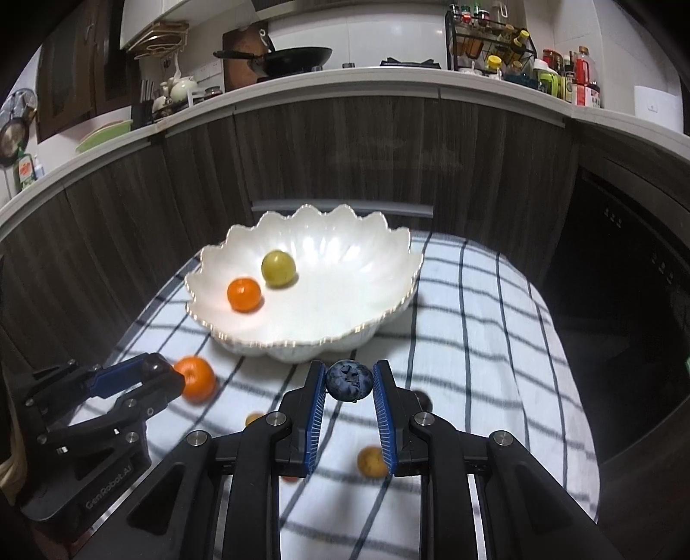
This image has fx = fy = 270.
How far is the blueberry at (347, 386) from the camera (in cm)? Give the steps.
Actual size ~ 1.9 cm
Opposite edges: (345, 401), (353, 360)
Size in pixels = sqrt((353 - 345)**2 + (401 - 360)**2) = 42 px
Distance = focal length * actual size / size in pixels = 270 * 1.9 / 42 = 12.2 cm
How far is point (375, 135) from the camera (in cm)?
59.6
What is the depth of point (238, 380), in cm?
25.0
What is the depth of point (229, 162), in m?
0.724
